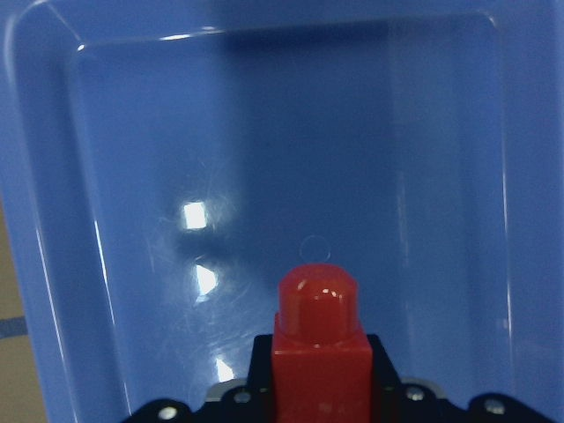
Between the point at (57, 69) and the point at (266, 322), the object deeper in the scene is the point at (266, 322).
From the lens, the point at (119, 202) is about 198 mm away.
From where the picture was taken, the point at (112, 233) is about 200 mm away.
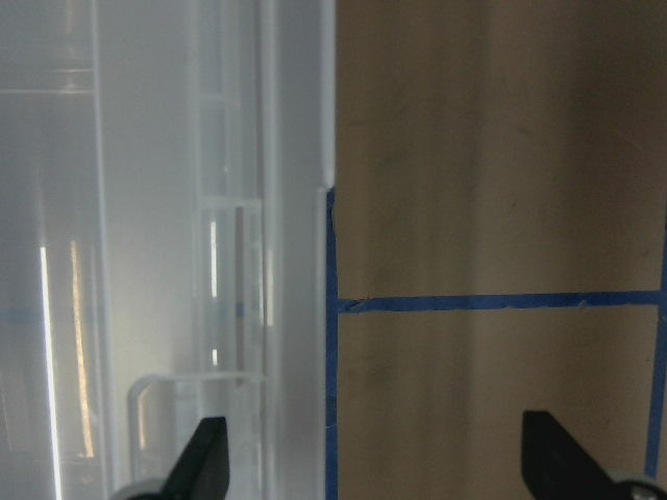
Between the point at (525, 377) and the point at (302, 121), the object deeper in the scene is the point at (525, 377).
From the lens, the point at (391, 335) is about 329 mm away.
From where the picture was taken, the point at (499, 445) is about 346 mm away.
